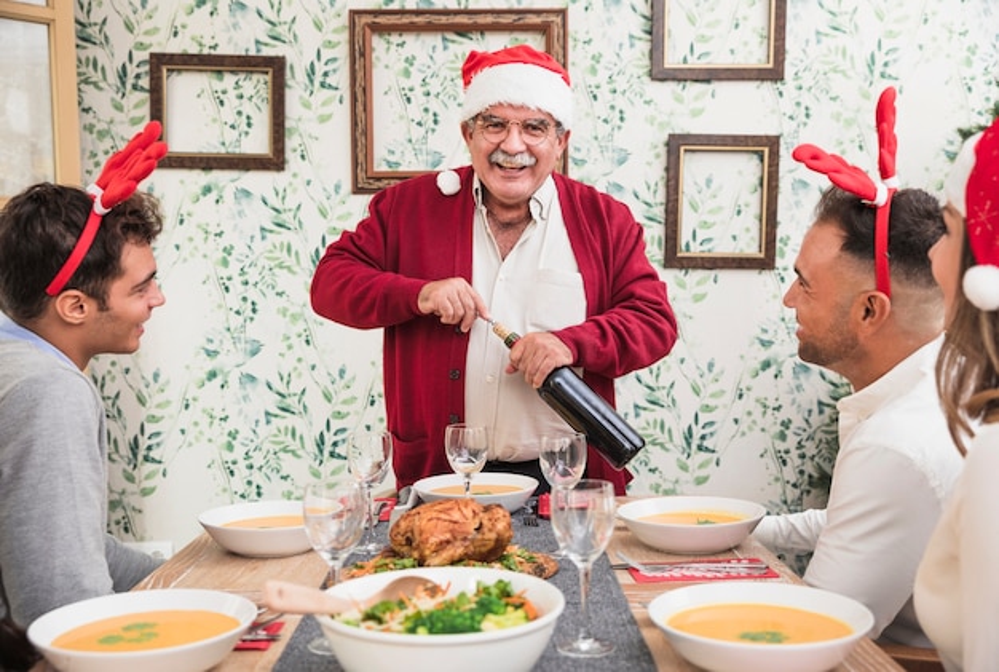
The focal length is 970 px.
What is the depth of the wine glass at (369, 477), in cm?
176.3
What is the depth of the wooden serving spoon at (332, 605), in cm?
104.0
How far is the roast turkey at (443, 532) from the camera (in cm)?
144.3
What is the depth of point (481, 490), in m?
2.01
